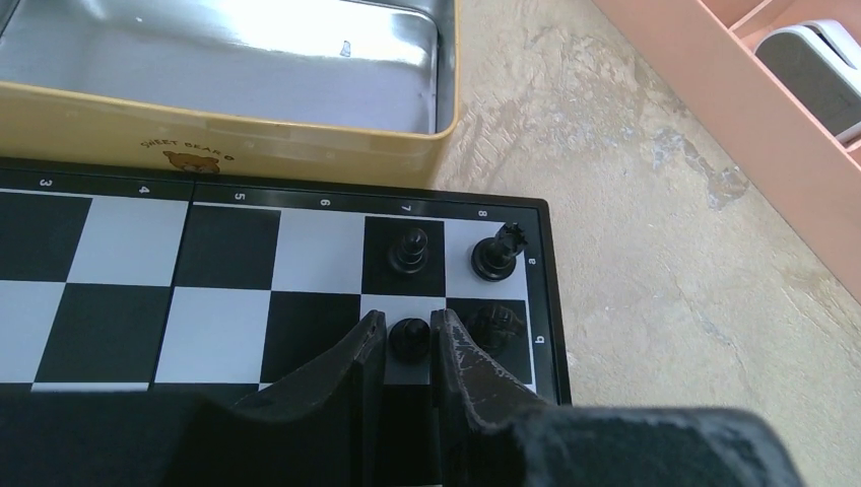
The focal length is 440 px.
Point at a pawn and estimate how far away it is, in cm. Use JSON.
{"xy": [407, 253], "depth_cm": 16.3}
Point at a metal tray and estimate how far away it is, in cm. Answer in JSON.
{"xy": [306, 61], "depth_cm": 20.9}
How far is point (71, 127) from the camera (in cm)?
14.2
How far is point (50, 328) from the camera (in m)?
0.14
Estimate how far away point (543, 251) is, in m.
0.18
